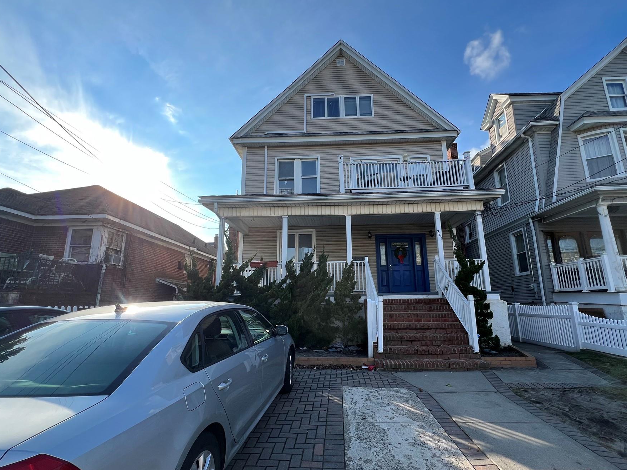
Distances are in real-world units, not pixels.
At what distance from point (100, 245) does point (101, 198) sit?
297cm

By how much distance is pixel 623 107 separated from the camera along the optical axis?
12.2m

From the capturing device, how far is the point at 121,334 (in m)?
2.32

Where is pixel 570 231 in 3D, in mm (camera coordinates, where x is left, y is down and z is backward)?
(-10244, -145, -11894)

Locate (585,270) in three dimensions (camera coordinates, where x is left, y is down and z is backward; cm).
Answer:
(-873, 113, -953)

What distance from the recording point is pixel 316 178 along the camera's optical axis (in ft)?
40.8

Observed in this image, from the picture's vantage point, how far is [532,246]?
463 inches

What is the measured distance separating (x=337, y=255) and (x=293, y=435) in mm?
8437

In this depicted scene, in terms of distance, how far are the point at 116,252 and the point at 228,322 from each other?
12344 mm

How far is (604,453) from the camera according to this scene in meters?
3.04

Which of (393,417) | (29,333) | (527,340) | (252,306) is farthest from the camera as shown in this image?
(527,340)

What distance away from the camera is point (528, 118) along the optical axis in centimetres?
1392

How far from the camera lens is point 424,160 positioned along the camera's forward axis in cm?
1210

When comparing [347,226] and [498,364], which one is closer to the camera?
[498,364]

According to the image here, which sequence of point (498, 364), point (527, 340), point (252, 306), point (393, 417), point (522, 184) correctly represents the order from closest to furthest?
point (393, 417), point (498, 364), point (252, 306), point (527, 340), point (522, 184)

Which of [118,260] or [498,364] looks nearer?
[498,364]

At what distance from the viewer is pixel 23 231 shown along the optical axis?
1242 cm

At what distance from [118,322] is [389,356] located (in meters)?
5.58

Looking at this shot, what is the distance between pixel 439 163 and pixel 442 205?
6.96ft

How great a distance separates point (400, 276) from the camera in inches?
446

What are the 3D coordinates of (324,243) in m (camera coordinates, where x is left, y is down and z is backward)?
(-0.45, 0.33, -11.89)

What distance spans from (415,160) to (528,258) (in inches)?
236

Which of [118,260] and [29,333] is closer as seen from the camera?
[29,333]
